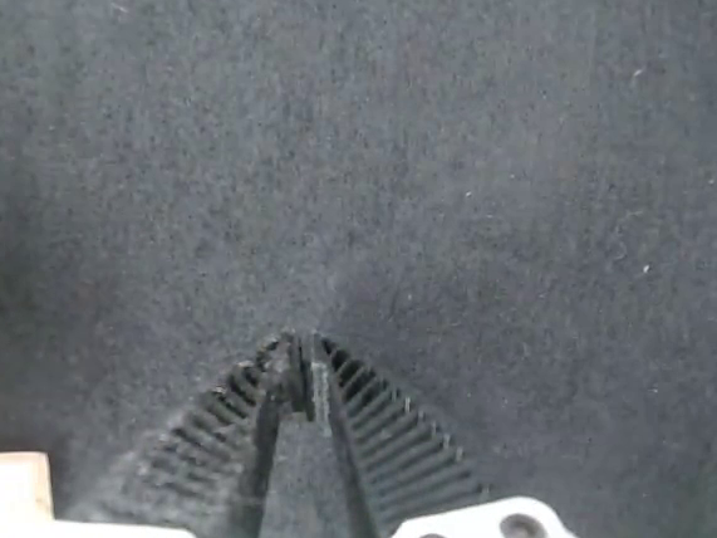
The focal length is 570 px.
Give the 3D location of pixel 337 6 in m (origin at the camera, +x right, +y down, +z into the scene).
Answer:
(-0.005, -0.063, 0.137)

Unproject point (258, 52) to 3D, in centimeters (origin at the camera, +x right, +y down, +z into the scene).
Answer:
(-2.4, -5.2, 13.7)

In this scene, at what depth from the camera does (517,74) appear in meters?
0.140

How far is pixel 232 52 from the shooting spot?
13.7 cm

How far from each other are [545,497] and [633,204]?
3.05 inches

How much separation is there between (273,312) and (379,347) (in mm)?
28

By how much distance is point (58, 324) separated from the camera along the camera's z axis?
139 millimetres

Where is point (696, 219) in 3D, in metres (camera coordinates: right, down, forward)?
(0.084, -0.012, 0.144)

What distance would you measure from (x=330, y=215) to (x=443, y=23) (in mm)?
54

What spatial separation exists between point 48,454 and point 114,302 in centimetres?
4.2

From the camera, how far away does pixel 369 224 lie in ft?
0.463

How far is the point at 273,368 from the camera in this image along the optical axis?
0.372 ft

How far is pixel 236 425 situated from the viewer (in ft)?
0.320

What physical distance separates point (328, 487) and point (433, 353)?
0.135 ft

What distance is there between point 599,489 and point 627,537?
1.5cm

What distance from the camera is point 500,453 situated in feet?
0.479

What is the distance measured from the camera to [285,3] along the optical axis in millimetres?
137

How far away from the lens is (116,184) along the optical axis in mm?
138
